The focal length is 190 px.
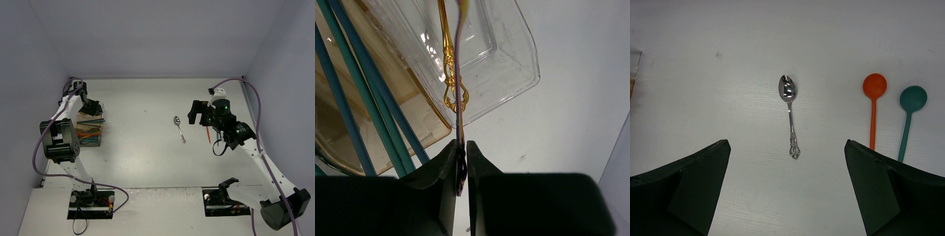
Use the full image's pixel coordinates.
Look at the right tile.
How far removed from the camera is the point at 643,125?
468 millimetres

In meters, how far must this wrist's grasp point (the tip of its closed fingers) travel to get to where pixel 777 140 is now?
0.236

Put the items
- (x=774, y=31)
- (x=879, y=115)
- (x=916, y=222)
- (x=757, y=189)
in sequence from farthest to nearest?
(x=774, y=31) → (x=757, y=189) → (x=879, y=115) → (x=916, y=222)

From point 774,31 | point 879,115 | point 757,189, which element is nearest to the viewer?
point 879,115

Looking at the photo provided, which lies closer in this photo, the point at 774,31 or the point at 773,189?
the point at 773,189

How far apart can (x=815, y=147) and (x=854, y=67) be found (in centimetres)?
17.1

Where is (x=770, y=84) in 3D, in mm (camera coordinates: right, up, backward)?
(-32, 69, -407)

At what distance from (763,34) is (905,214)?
1.422ft

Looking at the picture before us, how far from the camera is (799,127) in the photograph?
378 millimetres

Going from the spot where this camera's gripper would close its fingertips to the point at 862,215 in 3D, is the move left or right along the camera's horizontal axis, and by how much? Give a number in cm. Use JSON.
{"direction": "right", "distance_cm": 4.6}

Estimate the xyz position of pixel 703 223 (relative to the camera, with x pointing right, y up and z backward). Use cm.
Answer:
(-4.5, -5.8, -10.5)

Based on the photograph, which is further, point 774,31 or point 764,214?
point 774,31

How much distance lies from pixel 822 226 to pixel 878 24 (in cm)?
39.4

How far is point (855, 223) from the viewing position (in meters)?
0.327

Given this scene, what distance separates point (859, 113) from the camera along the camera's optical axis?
0.356 meters

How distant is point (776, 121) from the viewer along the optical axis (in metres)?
0.390

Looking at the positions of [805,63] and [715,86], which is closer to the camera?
[805,63]

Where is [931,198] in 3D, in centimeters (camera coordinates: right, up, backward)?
(4.4, -2.5, -5.9)

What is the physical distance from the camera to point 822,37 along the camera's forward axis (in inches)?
15.66

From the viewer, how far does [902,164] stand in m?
0.093

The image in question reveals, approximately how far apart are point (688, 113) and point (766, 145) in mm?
203

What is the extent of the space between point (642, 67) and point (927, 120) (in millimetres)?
655

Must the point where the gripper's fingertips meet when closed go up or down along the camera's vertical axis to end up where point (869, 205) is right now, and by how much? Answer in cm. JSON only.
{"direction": "down", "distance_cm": 2.7}

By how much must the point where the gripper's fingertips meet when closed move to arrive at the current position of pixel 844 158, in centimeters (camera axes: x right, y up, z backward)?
(10.6, -5.4, -20.0)

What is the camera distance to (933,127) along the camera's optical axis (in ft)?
1.062

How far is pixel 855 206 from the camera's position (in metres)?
0.332

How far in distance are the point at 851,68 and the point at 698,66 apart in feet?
1.139
